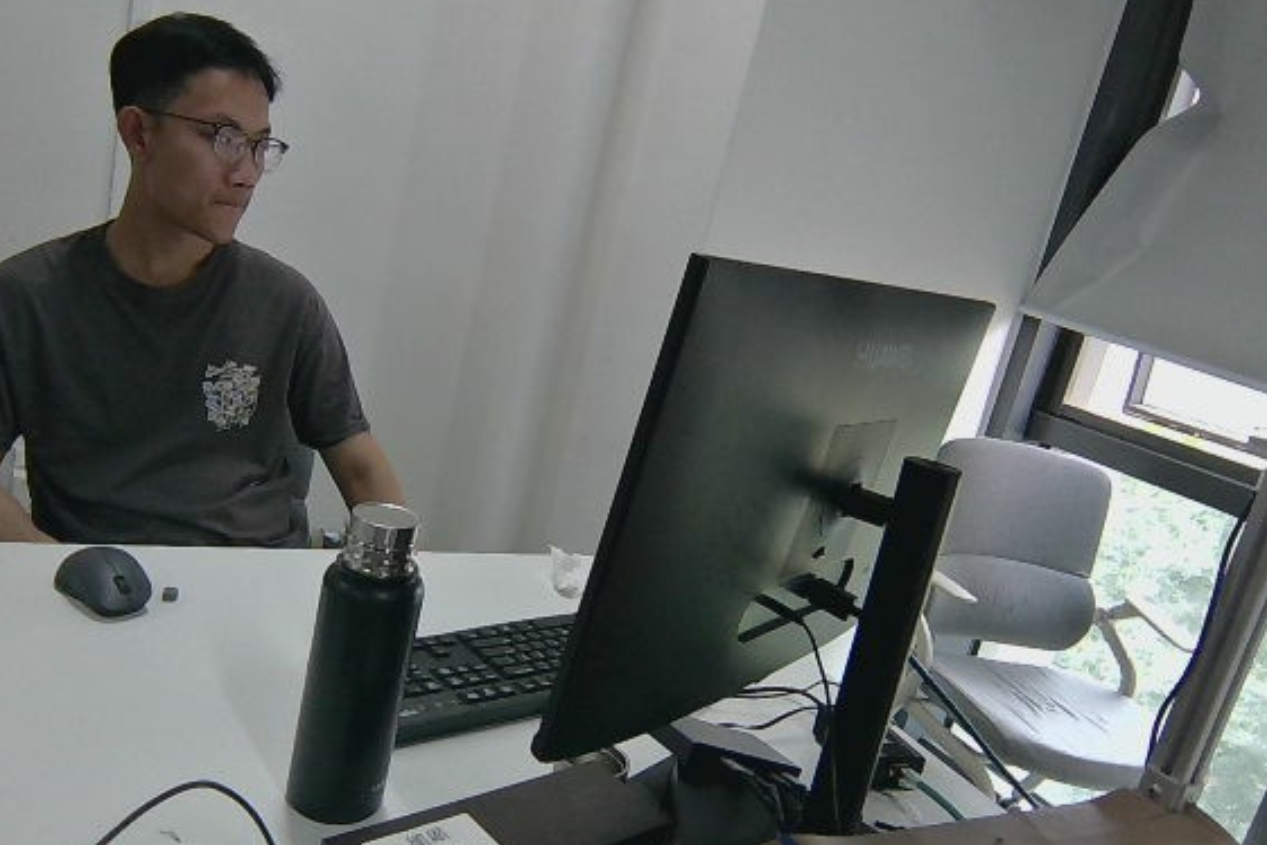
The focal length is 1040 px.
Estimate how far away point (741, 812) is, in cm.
79.7
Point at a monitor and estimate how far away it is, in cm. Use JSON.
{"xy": [796, 389], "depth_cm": 66.1}
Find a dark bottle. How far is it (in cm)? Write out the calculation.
Pixel: (369, 604)
Edge pixels: (327, 820), (389, 505)
Size in the image = √((389 − 327)² + (820 − 505)²) = 321 px
Real size ≈ 23.0 cm
Distance from the camera = focal length × real size ÷ size in the image = 1040 × 23.0 ÷ 321 = 74.5 cm
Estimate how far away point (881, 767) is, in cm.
94.2
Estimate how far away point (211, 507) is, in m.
1.41
